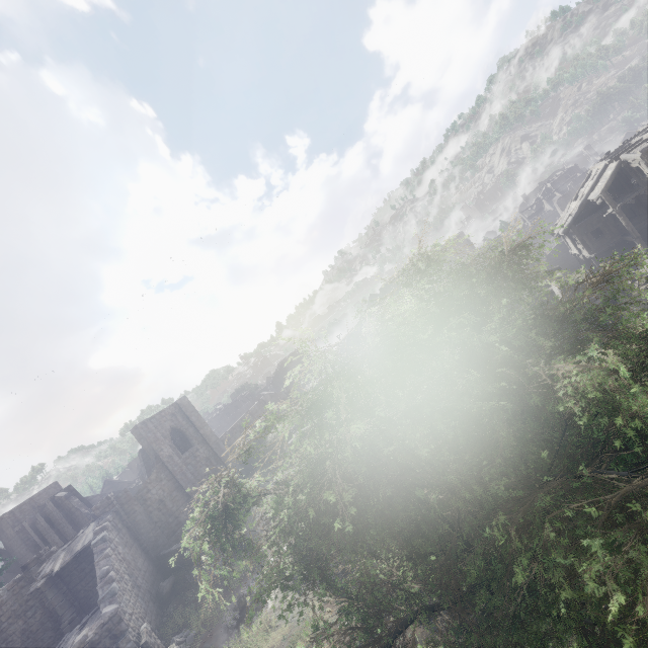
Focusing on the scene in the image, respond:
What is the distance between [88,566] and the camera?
2388cm

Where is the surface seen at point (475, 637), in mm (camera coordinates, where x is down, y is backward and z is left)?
(2830, -2926, -1367)

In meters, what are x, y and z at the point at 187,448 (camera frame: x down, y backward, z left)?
(13.83, -36.12, 15.18)

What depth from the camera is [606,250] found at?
3023 centimetres

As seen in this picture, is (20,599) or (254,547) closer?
(254,547)

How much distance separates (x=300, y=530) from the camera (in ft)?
17.5

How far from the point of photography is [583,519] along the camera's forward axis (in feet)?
7.33

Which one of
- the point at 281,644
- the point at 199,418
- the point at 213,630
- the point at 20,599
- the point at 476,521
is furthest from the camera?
the point at 199,418

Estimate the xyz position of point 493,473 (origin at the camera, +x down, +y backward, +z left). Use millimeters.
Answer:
(1569, -3404, -1782)

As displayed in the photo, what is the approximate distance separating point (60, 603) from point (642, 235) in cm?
5442

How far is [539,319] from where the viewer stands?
4.63m

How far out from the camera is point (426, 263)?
509 cm

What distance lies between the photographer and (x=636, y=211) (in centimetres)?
2694

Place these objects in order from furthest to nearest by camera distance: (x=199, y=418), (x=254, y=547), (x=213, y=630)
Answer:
1. (x=199, y=418)
2. (x=213, y=630)
3. (x=254, y=547)

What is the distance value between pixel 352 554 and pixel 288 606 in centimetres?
276

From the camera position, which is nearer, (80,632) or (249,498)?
(249,498)

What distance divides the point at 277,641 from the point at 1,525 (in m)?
45.8

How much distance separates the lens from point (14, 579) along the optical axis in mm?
22375

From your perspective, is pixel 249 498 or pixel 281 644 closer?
pixel 249 498

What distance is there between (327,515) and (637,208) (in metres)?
36.9

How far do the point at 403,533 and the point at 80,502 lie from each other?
38.3m

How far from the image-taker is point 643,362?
543 cm

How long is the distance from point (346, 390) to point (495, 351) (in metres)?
2.27
